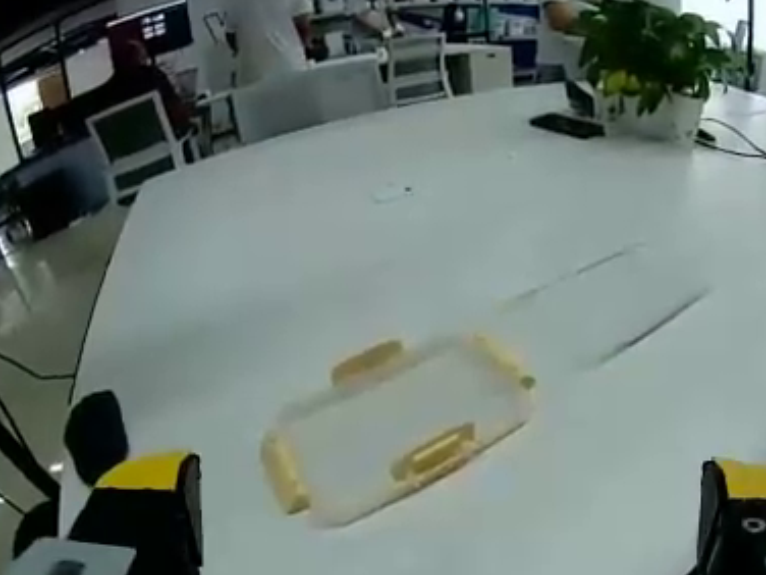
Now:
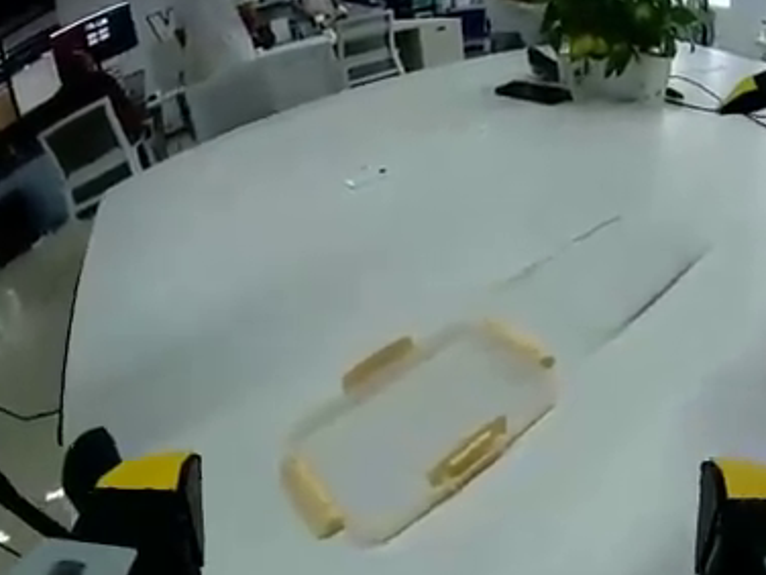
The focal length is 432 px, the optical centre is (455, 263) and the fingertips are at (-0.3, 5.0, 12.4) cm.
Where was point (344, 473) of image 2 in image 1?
[319, 458]
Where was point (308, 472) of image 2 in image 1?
[286, 452]
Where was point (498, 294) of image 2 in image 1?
[501, 311]
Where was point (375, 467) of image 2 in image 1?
[349, 457]
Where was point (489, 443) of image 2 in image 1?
[456, 446]
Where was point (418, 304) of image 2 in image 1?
[416, 314]
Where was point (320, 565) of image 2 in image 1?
[286, 541]
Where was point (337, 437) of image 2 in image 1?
[319, 425]
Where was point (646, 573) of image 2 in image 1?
out of view
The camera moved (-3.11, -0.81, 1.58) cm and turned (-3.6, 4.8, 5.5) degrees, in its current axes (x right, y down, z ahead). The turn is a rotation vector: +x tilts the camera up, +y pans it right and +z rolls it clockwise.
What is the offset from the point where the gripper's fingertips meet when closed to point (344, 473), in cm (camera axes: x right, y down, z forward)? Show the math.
Same point in image 1: (319, 458)
Lens distortion: noticeable, but triangulation still works here
Without the rotation = (319, 458) rotated by (3.6, -4.8, -5.5) degrees = (301, 445)
Parallax in x = 301 - 344 = -43 px
Pixels from centre = 301 - 455 = -154 px
Depth = (focal length * move right - pixels from centre * move ahead) / parallax = (432 * (-3.11) - (-154) * 1.58) / (-43) = (-1343.52 - (-243.32)) / (-43) = -1100.2 / (-43) = 25.6 cm
Right of the camera ≈ -7.3 cm
Down from the camera ≈ 13.9 cm
Offset = (right, down, depth) - fingertips = (-7.3, 13.9, 25.6) - (-0.3, 5.0, 12.4) = (-7.0, 8.9, 13.2) cm
Between the fingers? no
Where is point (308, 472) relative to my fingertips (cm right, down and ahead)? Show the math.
Same point in image 1: (286, 452)
Lens distortion: noticeable, but triangulation still works here
Without the rotation = (286, 452) rotated by (3.6, -4.8, -5.5) degrees = (266, 443)
Parallax in x = 266 - 308 = -42 px
Pixels from centre = 266 - 455 = -189 px
Depth = (focal length * move right - pixels from centre * move ahead) / parallax = (432 * (-3.11) - (-189) * 1.58) / (-42) = (-1343.52 - (-298.62)) / (-42) = -1044.9 / (-42) = 24.9 cm
Right of the camera ≈ -9.6 cm
Down from the camera ≈ 13.7 cm
Offset = (right, down, depth) - fingertips = (-9.6, 13.7, 24.9) - (-0.3, 5.0, 12.4) = (-9.3, 8.7, 12.5) cm
Between the fingers? no
